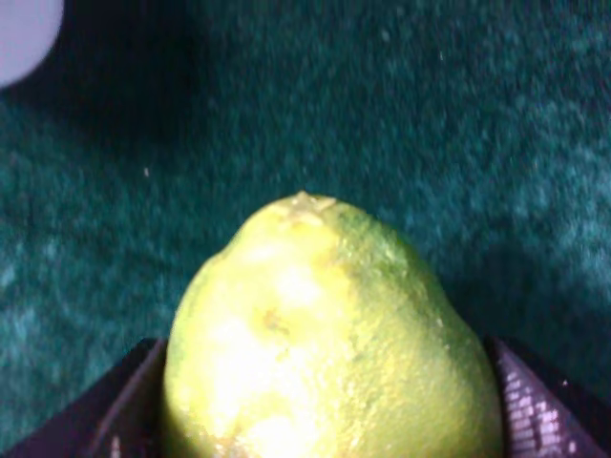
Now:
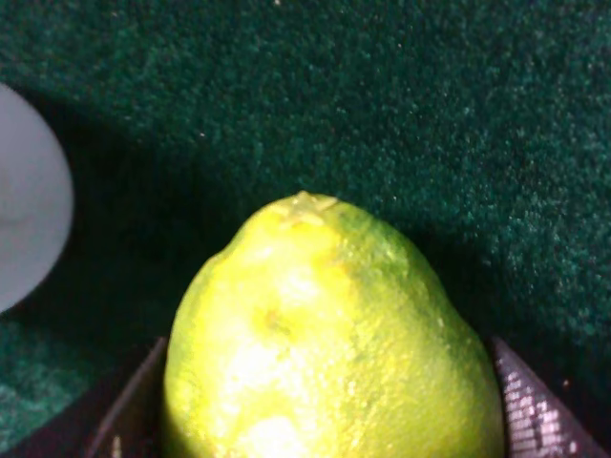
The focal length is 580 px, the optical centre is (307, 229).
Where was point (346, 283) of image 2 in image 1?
moved
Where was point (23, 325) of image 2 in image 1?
[34, 117]
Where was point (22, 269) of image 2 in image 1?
[27, 47]
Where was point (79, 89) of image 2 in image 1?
out of view
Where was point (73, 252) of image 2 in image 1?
[69, 56]
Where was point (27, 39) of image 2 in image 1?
out of view
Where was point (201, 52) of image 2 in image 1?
out of view
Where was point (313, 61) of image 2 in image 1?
out of view
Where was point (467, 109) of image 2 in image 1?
out of view
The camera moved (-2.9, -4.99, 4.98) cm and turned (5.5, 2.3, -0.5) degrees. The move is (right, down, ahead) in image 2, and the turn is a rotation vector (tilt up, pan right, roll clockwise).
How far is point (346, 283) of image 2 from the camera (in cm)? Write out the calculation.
Match in image 1: it moved, so can't triangulate
Depth ≈ 8.8 cm
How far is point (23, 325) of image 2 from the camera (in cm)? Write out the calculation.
Match in image 1: (34, 117)
Lens distortion: small
Without the rotation = (34, 117) rotated by (-5.5, -2.3, 0.5) degrees = (10, 170)
Shift in y = 170 − 325 = -155 px
Pixels from centre = 170 − 229 = -59 px
Depth = (focal length × move down − pixels from centre × move ahead) ÷ shift = (580 × (-4.99) − (-59) × 4.98) ÷ (-155) = (-2894.2 − (-293.82)) ÷ (-155) = -2600.38 ÷ (-155) = 16.8 cm
